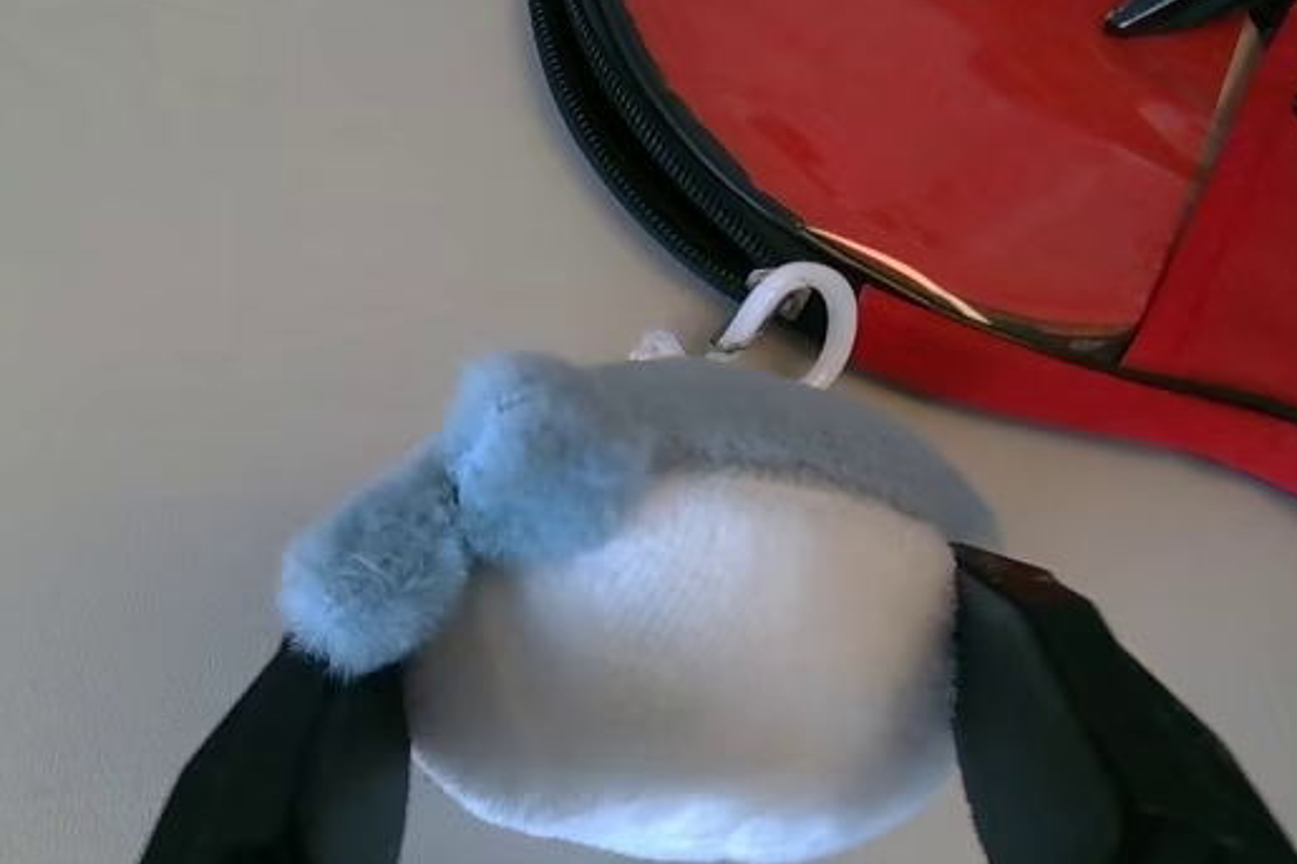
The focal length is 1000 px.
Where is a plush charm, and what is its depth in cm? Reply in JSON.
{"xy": [658, 583], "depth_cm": 10.3}
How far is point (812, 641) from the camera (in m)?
0.11
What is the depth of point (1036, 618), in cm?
10.2
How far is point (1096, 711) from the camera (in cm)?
8.9
